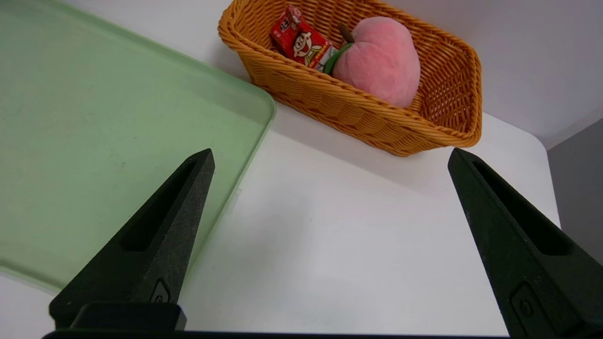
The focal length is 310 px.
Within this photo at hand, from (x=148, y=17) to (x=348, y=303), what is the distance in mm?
423

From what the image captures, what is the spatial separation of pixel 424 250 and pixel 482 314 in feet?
0.27

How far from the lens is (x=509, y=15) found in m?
0.38

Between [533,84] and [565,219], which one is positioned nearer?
[533,84]

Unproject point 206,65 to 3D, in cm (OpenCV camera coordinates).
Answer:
(-11.6, -12.7, 36.3)

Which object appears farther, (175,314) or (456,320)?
(456,320)

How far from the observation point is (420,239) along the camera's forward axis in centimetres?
33.3

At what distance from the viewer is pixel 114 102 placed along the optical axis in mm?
318

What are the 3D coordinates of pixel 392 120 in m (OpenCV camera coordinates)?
(0.087, -0.050, 0.300)

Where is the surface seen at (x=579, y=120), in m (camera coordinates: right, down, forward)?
(0.414, -0.077, 0.454)

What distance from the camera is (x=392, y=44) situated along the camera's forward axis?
1.088 ft

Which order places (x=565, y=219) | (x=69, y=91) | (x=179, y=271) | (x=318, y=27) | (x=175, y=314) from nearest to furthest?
(x=175, y=314), (x=179, y=271), (x=69, y=91), (x=318, y=27), (x=565, y=219)

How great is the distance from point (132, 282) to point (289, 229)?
23.9 centimetres

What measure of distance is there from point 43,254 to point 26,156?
0.10m

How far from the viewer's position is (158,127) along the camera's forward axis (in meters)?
0.32

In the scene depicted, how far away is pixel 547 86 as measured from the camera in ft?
1.41

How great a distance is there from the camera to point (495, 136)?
461 millimetres

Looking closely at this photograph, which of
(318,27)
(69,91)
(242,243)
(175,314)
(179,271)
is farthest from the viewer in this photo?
(318,27)

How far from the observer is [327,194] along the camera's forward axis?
33.1cm

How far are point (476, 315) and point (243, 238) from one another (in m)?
0.24

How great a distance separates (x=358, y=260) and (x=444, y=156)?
0.20m

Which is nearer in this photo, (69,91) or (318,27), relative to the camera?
(69,91)

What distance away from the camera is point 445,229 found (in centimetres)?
34.9
